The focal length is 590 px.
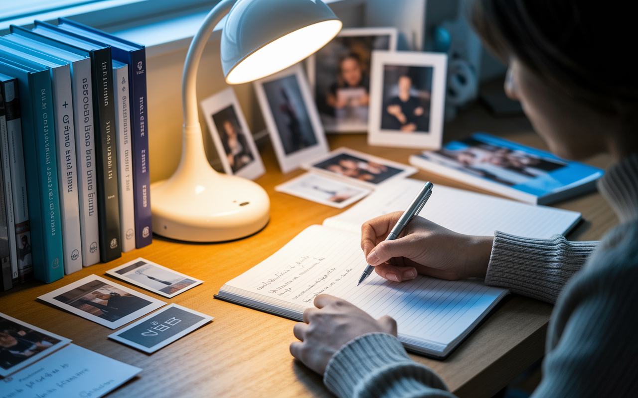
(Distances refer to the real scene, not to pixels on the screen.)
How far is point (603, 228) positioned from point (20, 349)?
3.34 ft

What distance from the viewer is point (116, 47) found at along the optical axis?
97 cm

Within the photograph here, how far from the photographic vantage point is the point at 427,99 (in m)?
1.56

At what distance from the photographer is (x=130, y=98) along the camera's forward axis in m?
0.99

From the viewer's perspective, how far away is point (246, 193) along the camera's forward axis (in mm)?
1156

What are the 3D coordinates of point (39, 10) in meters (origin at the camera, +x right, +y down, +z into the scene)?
(-0.57, -0.38, 1.21)

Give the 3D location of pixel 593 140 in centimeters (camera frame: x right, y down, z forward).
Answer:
(28, -6, 60)

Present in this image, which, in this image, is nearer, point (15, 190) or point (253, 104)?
point (15, 190)

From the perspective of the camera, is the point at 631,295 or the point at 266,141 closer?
the point at 631,295

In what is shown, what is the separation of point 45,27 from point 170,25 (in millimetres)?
359

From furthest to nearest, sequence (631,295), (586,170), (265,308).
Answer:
(586,170) > (265,308) > (631,295)

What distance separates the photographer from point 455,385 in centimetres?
72

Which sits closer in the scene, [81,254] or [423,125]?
[81,254]

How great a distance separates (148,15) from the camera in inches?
53.5

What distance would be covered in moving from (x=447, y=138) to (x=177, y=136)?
0.73 metres

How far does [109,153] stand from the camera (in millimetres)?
973

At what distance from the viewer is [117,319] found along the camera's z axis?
847 mm

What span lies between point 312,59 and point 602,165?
78 centimetres

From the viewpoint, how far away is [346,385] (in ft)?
2.26

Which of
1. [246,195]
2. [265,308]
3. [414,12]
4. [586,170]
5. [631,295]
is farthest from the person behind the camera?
[414,12]

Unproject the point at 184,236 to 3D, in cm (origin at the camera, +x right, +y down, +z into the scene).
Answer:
(-24, 7, 108)

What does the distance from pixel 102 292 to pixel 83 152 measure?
22 cm

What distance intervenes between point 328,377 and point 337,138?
0.98 meters
